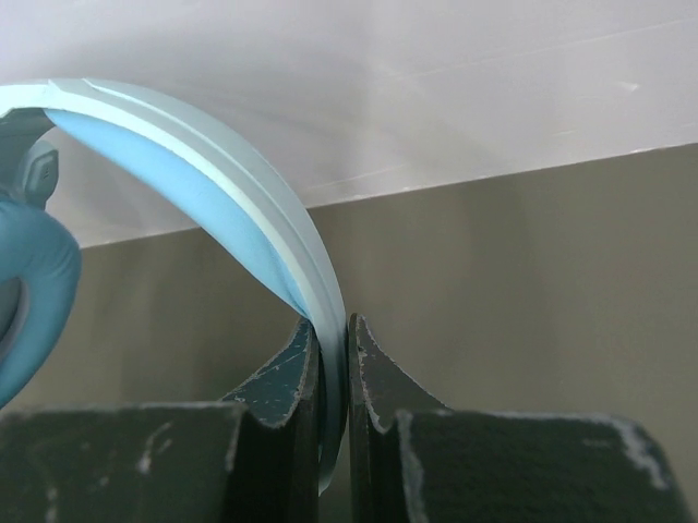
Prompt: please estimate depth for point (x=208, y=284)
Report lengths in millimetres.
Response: That's 280 mm.

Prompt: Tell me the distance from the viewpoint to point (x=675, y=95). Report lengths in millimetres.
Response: Close to 210 mm.

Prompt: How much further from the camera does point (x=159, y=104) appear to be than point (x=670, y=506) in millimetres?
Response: Point (x=159, y=104) is farther by 77 mm.

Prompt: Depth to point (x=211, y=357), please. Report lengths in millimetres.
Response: I'd estimate 265 mm.

